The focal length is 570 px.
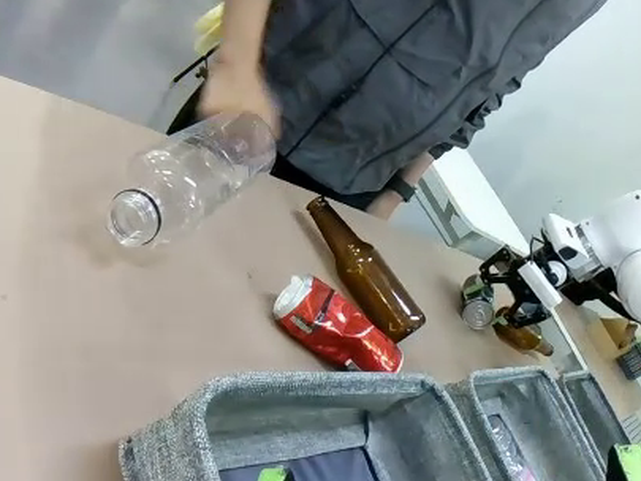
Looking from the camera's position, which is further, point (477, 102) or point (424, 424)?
point (477, 102)

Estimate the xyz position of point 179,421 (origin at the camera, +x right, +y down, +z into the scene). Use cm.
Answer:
(-7.2, 8.9, 27.1)

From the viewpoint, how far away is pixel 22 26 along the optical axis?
2.087 m

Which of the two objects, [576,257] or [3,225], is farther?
[576,257]

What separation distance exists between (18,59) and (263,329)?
2.016m

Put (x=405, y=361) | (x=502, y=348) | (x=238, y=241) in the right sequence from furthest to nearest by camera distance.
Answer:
(x=502, y=348) → (x=405, y=361) → (x=238, y=241)

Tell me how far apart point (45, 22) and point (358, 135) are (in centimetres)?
210.7

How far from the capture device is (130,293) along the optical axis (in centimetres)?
40.2

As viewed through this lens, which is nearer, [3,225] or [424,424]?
[3,225]

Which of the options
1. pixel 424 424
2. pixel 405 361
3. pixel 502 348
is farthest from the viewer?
pixel 502 348

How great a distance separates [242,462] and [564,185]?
13.584 ft

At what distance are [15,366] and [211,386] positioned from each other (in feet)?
0.407

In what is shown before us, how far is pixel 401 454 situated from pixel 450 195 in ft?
3.557

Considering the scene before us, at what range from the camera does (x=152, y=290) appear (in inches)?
16.62

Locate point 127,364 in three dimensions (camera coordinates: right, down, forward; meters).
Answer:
(-0.130, 0.079, 0.359)

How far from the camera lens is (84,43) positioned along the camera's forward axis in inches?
94.26

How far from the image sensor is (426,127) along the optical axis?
2.624 ft

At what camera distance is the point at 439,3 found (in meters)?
0.685

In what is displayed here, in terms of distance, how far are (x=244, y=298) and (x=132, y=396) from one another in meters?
0.170

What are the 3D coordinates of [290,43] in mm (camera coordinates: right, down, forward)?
(-44, -264, 737)

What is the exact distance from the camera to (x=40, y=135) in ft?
1.406

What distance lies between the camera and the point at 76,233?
0.398m

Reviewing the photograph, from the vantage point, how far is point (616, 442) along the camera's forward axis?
94.4 cm
